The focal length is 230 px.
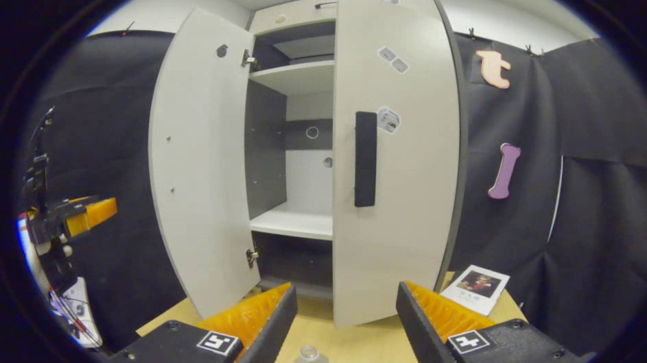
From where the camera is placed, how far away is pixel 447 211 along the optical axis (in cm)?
40.1

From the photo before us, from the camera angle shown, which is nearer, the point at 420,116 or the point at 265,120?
the point at 420,116

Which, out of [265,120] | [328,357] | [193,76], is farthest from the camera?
[265,120]

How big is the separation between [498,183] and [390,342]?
2.899ft

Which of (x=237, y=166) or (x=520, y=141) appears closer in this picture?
(x=237, y=166)

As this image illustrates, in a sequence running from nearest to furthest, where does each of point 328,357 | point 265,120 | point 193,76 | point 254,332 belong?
point 254,332 → point 193,76 → point 328,357 → point 265,120

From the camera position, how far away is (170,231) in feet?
1.024

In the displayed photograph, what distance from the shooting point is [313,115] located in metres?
0.726

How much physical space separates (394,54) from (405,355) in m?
0.795

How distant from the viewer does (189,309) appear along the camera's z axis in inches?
22.02

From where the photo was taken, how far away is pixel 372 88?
1.138 ft

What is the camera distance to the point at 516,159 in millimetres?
728

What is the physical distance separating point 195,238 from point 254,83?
0.469 metres

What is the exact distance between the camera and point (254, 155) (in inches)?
22.90

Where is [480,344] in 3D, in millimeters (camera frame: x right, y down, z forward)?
(61, 72, 45)

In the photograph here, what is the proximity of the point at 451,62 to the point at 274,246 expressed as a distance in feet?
2.616

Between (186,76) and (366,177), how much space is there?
39.6 centimetres

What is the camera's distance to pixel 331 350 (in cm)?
41.7

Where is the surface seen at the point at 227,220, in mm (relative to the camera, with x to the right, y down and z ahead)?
(-227, 98, 472)

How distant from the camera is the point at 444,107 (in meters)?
0.361

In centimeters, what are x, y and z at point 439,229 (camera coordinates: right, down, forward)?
(24.4, 11.1, 40.7)

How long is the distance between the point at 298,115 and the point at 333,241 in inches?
21.19

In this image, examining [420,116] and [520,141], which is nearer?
[420,116]
